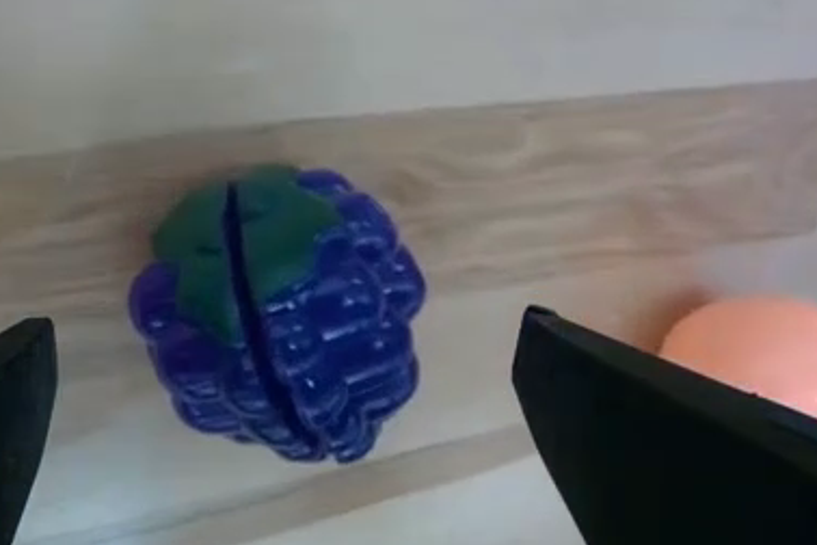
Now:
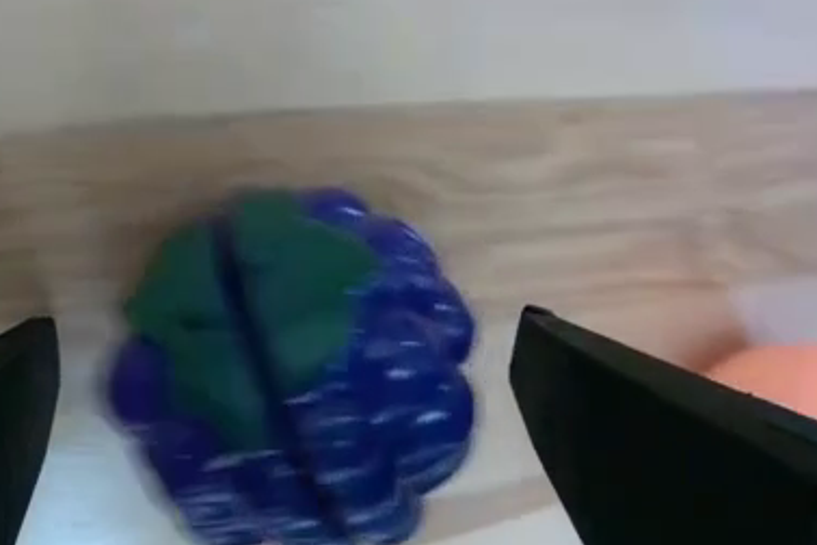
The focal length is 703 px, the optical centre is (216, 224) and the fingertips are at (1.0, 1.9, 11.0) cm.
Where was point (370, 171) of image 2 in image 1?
[382, 166]
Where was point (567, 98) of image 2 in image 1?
[532, 101]
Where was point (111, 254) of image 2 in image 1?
[137, 241]
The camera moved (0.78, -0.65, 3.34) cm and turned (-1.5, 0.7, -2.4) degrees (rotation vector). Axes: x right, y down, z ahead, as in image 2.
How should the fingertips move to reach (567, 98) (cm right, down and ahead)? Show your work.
Same point in image 1: (532, 101)
Lens distortion: small
Corrected for the turn = (532, 101) rotated by (1.5, -0.7, 2.4) degrees = (528, 96)
Disparity in x = 528 - 567 = -39 px
Pixels from centre = 528 - 216 = 312 px
Depth = (focal length · move right - pixels from centre · move ahead) / disparity = (703 · 0.78 - 312 · 3.34) / (-39) = (548.34 - 1042.08) / (-39) = -493.74 / (-39) = 12.7 cm
Right of the camera = (x - centre x) · depth / focal length = (567 - 216) · 12.7 / 703 = 6.3 cm
Down from the camera = (y - centre y) · depth / focal length = (98 - 224) · 12.7 / 703 = -2.3 cm
From the fingertips = (right, down, depth) - fingertips = (6.3, -2.3, 12.7) - (1.0, 1.9, 11.0) = (5.3, -4.2, 1.7) cm
Between the fingers? no
